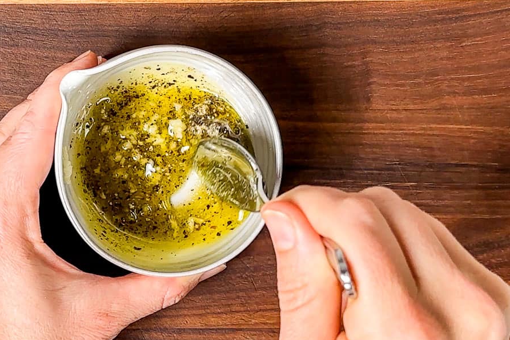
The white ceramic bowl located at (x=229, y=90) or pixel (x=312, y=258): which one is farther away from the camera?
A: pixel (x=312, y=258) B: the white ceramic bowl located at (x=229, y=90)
B: the white ceramic bowl located at (x=229, y=90)
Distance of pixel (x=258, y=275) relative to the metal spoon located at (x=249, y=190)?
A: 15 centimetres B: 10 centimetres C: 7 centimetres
C: 7 centimetres
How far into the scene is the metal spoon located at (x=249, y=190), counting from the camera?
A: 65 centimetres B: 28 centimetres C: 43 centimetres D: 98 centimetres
C: 43 centimetres
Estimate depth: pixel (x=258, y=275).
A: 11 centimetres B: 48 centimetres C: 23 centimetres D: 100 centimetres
B: 48 centimetres
